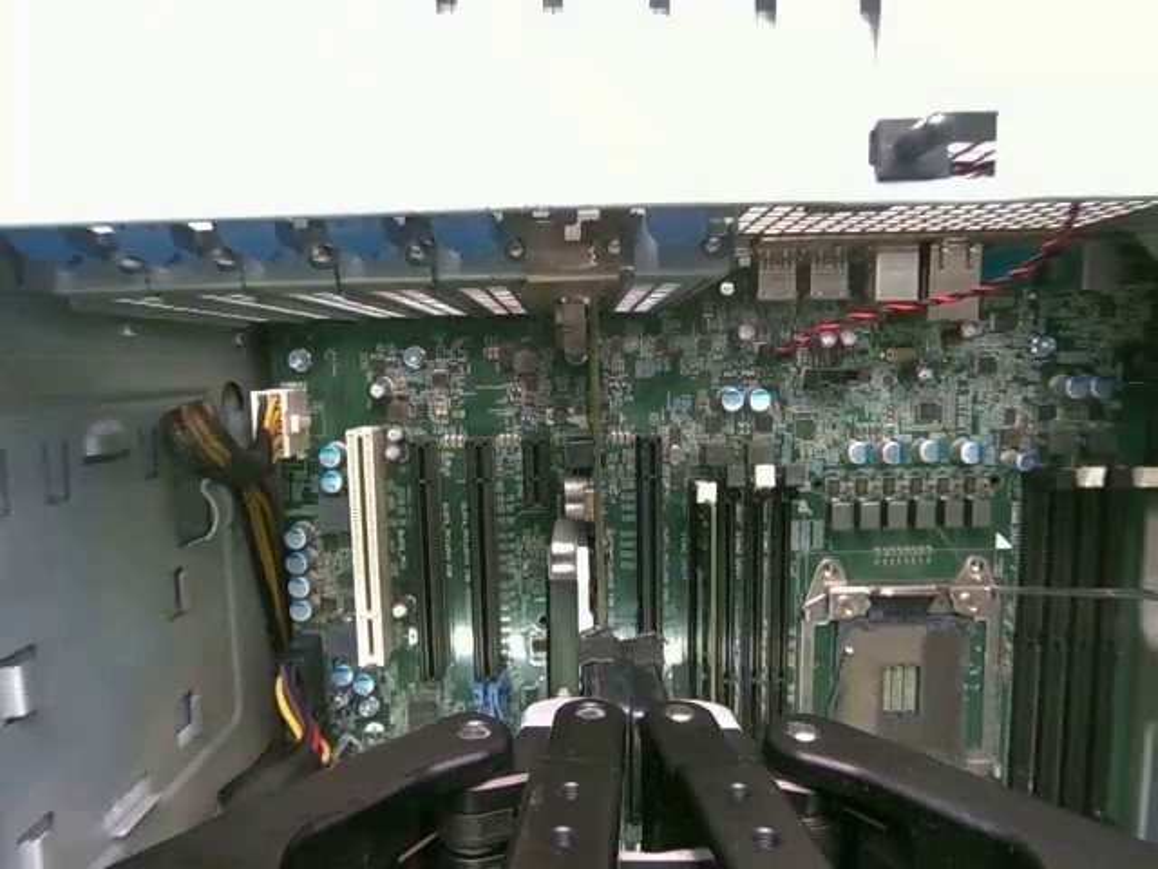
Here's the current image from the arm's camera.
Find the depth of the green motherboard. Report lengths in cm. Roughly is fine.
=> About 26 centimeters from the camera.
